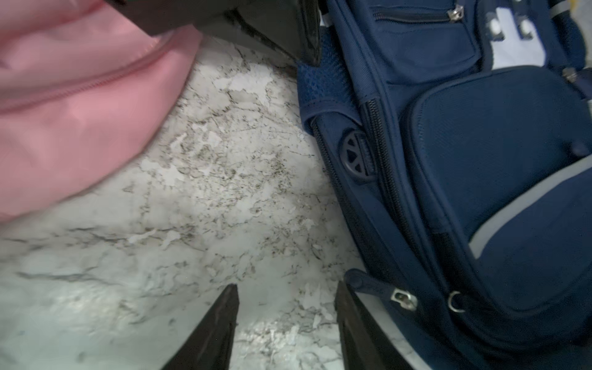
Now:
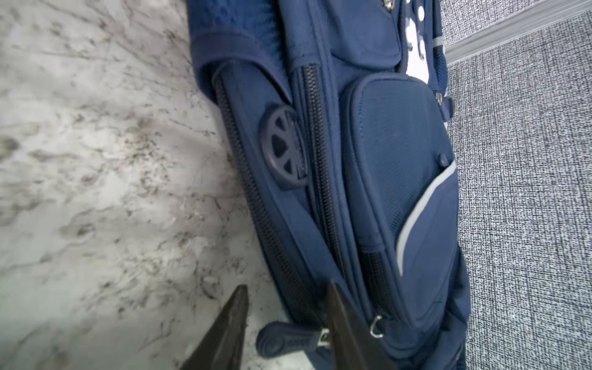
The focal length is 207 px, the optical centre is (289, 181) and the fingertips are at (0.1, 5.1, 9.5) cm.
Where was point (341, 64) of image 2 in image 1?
[403, 87]
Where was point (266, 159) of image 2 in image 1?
[344, 165]
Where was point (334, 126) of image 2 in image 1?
[395, 137]
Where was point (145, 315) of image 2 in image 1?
[284, 259]
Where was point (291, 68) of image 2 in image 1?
[359, 105]
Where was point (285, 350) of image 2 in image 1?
[364, 290]
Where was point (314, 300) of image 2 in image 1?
[388, 264]
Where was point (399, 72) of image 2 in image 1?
[480, 70]
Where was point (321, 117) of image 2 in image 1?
[383, 133]
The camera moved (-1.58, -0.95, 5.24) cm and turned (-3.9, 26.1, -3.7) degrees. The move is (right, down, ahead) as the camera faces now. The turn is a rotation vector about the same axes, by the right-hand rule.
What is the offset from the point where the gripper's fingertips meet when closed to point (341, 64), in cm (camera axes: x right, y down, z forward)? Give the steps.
In image 1: (403, 87)
Lens distortion: small
Without the rotation = (403, 87) rotated by (3.9, -26.1, 3.7) degrees = (306, 87)
Shift in x = 306 - 341 = -35 px
Pixels from centre = 306 - 289 = 17 px
Depth = (focal length * move right - pixels from centre * move ahead) / shift = (207 * (-1.58) - 17 * 5.24) / (-35) = (-327.06 - 89.08) / (-35) = -416.14 / (-35) = 11.9 cm
Right of the camera ≈ 3.0 cm
Down from the camera ≈ -6.3 cm
Offset = (right, down, depth) - fingertips = (3.0, -6.3, 11.9) - (0.1, 5.1, 9.5) = (2.9, -11.4, 2.4) cm
Is that point where the fingertips would close? no
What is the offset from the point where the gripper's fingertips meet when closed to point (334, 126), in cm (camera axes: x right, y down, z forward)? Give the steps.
In image 1: (395, 137)
Lens distortion: small
Without the rotation = (395, 137) rotated by (3.9, -26.1, 3.7) degrees = (296, 131)
Shift in x = 296 - 334 = -38 px
Pixels from centre = 296 - 289 = 7 px
Depth = (focal length * move right - pixels from centre * move ahead) / shift = (207 * (-1.58) - 7 * 5.24) / (-38) = (-327.06 - 36.68) / (-38) = -363.74 / (-38) = 9.6 cm
Right of the camera ≈ 2.1 cm
Down from the camera ≈ -2.3 cm
Offset = (right, down, depth) - fingertips = (2.1, -2.3, 9.6) - (0.1, 5.1, 9.5) = (2.0, -7.4, 0.1) cm
Is that point where the fingertips would close? no
